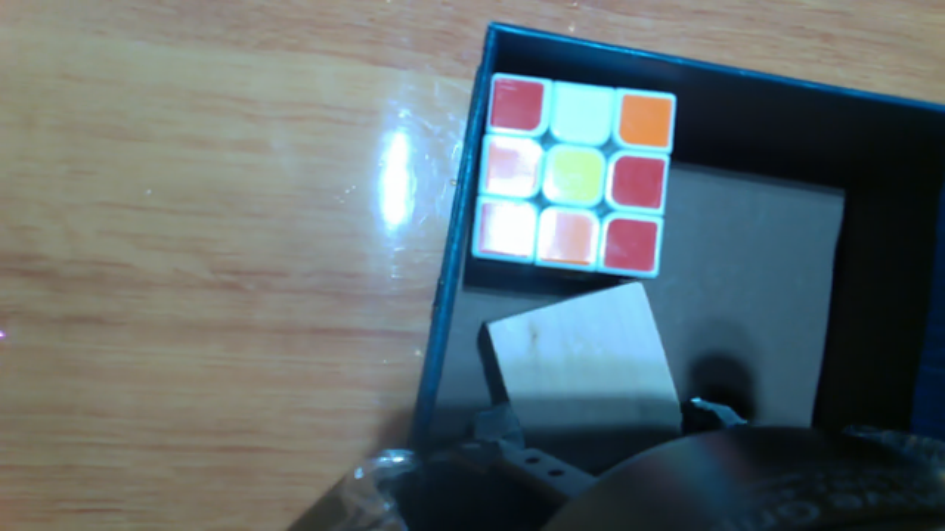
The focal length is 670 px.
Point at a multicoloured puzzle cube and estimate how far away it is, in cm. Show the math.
Position in the image: (578, 174)
Edge pixels: (480, 165), (666, 185)
Size in pixels = √((666 − 480)² + (185 − 165)²) = 187 px
Actual size ≈ 5.6 cm
Distance = focal length × actual size ÷ size in pixels = 670 × 5.6 ÷ 187 = 20.1 cm
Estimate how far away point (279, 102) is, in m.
0.252
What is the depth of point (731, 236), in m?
0.260
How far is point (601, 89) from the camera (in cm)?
20.1
